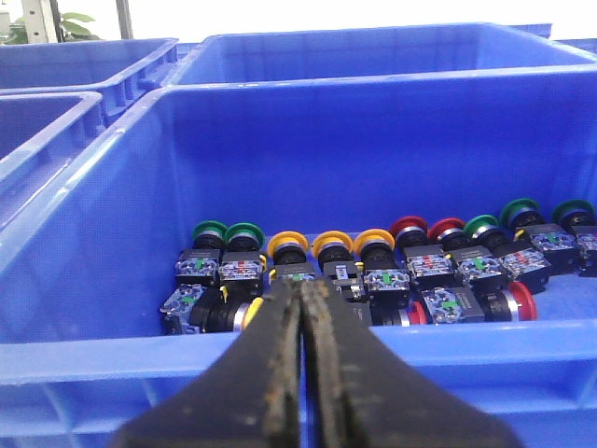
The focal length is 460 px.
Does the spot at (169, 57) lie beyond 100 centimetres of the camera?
no
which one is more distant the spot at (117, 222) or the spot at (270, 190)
The spot at (270, 190) sits farther back.
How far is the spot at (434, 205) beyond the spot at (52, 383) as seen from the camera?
Approximately 31.4 centimetres.
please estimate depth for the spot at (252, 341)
Around 8.2 centimetres.
